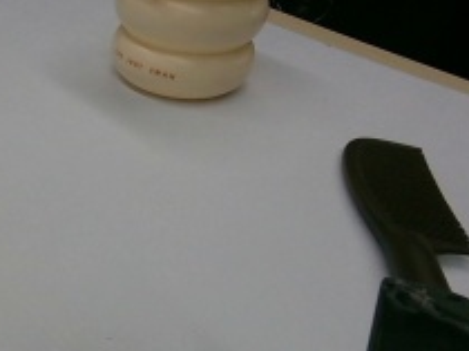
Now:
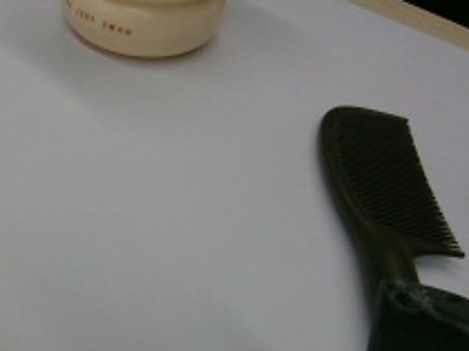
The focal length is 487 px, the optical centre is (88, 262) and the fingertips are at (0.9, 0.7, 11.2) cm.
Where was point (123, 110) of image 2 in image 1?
[169, 140]
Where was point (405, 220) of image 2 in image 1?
[426, 226]
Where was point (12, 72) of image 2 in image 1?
[71, 110]
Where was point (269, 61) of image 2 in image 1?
[293, 103]
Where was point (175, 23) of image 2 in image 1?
[210, 70]
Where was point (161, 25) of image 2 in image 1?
[199, 71]
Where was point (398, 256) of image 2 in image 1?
[423, 255]
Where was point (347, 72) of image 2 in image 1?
[364, 112]
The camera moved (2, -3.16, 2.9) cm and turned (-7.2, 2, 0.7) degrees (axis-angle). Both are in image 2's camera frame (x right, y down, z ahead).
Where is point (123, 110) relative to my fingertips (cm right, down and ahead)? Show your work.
In image 1: (169, 140)
Lens distortion: small
Without the rotation = (169, 140) rotated by (7.2, -2, -0.7) degrees = (153, 72)
Disparity in y = 72 - 110 = -38 px
Pixels from centre = 72 - 262 = -190 px
Depth = (focal length · move down - pixels from centre · move ahead) / disparity = (487 · (-3.16) - (-190) · 2.9) / (-38) = (-1538.92 - (-551)) / (-38) = -987.92 / (-38) = 26.0 cm
Right of the camera = (x - centre x) · depth / focal length = (123 - 88) · 26.0 / 487 = 1.9 cm
Down from the camera = (y - centre y) · depth / focal length = (110 - 262) · 26.0 / 487 = -8.1 cm
Offset = (right, down, depth) - fingertips = (1.9, -8.1, 26.0) - (0.9, 0.7, 11.2) = (1.0, -8.8, 14.8) cm
Would the fingertips close on that exact spot? no
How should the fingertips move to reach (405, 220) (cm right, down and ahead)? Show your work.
In image 1: (426, 226)
Lens distortion: small
Without the rotation = (426, 226) rotated by (7.2, -2, -0.7) degrees = (406, 161)
Disparity in y = 161 - 220 = -59 px
Pixels from centre = 161 - 262 = -101 px
Depth = (focal length · move down - pixels from centre · move ahead) / disparity = (487 · (-3.16) - (-101) · 2.9) / (-59) = (-1538.92 - (-292.9)) / (-59) = -1246.02 / (-59) = 21.1 cm
Right of the camera = (x - centre x) · depth / focal length = (405 - 88) · 21.1 / 487 = 13.7 cm
Down from the camera = (y - centre y) · depth / focal length = (220 - 262) · 21.1 / 487 = -1.8 cm
Offset = (right, down, depth) - fingertips = (13.7, -1.8, 21.1) - (0.9, 0.7, 11.2) = (12.8, -2.5, 9.9) cm
Would the fingertips close on that exact spot? no
